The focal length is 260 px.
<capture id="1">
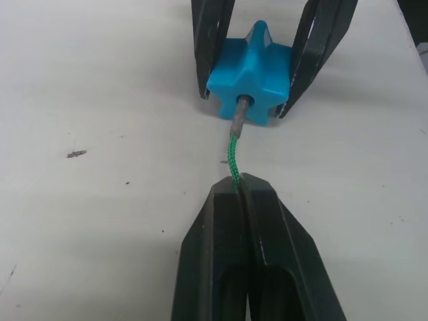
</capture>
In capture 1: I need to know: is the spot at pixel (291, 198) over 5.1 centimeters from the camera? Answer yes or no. yes
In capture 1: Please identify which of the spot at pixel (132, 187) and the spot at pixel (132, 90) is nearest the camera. the spot at pixel (132, 187)
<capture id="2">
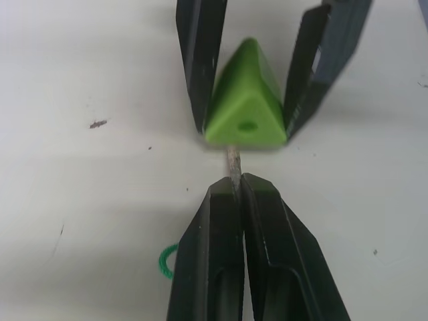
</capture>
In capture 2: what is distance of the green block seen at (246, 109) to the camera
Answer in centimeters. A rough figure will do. 9 centimeters
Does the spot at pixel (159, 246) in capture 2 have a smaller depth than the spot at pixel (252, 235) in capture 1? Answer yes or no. no
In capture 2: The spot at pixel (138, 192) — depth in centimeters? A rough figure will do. 10 centimeters
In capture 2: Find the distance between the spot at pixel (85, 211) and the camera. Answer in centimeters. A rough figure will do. 9 centimeters
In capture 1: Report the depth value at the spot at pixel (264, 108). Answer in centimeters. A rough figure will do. 10 centimeters
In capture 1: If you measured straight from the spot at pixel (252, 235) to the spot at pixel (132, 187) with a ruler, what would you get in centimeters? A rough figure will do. 5 centimeters
